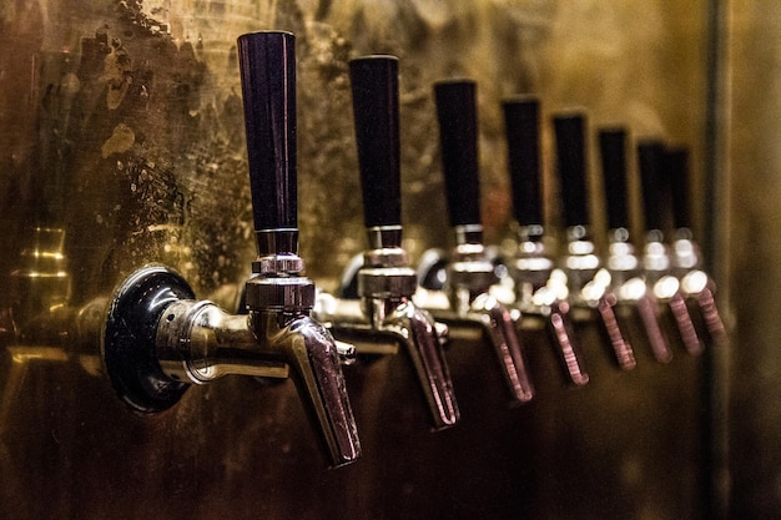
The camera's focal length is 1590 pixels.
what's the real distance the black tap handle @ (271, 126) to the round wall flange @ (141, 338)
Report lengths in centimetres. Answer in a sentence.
The round wall flange @ (141, 338) lies at a distance from the black tap handle @ (271, 126) of about 12.0 cm.
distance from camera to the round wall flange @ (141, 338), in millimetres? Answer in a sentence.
The round wall flange @ (141, 338) has a depth from the camera of 733 mm.
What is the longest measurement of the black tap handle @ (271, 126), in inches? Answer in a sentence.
Lengthwise, the black tap handle @ (271, 126) comes in at around 3.3 in.
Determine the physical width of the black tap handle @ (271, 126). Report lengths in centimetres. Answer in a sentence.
The estimated width of the black tap handle @ (271, 126) is 2.1 cm.
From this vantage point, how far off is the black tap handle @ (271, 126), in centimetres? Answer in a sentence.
Relative to the camera, the black tap handle @ (271, 126) sits at a depth of 69.3 cm.
